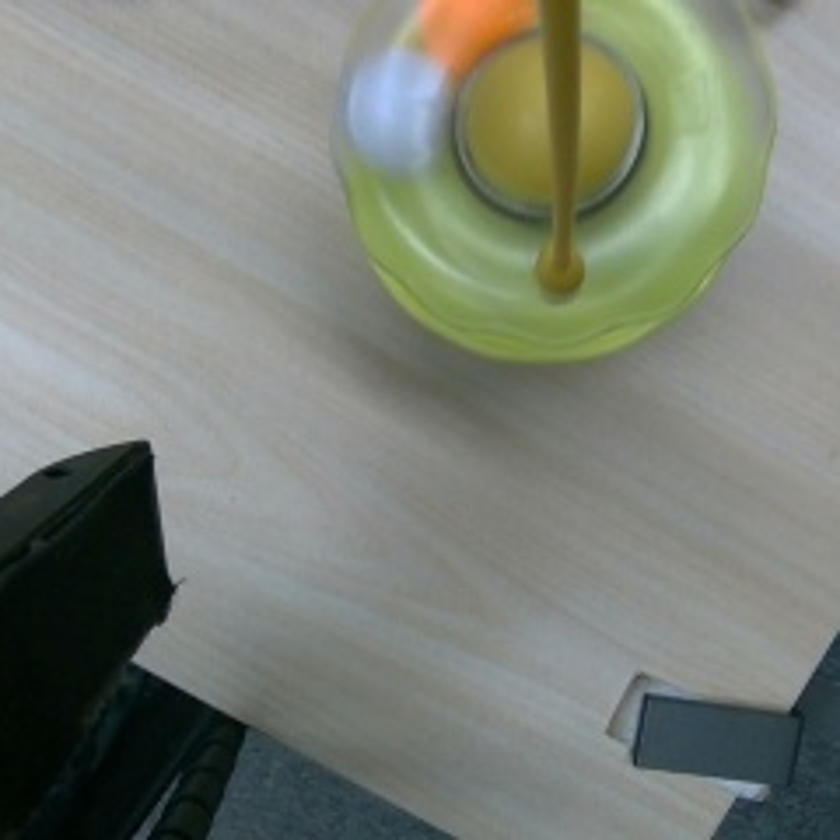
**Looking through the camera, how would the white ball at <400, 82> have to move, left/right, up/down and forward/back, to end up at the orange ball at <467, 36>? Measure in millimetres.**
13 mm to the right, then 8 mm up, then 2 mm back

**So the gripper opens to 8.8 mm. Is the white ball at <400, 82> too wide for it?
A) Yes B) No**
A

